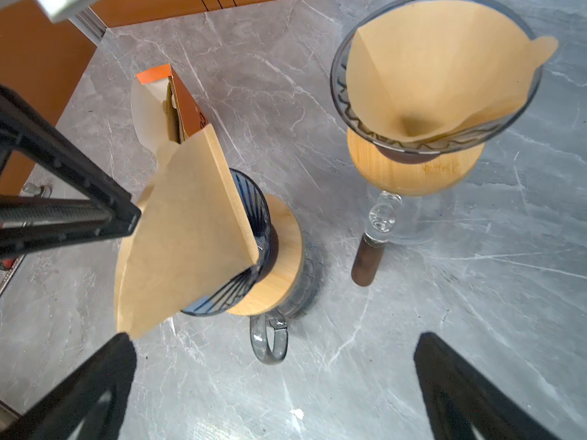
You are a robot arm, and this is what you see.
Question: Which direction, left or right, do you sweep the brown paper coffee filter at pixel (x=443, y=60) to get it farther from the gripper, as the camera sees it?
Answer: right

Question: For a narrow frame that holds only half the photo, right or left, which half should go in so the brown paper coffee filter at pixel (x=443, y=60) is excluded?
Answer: left

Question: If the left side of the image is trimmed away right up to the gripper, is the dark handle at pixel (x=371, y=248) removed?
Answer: no

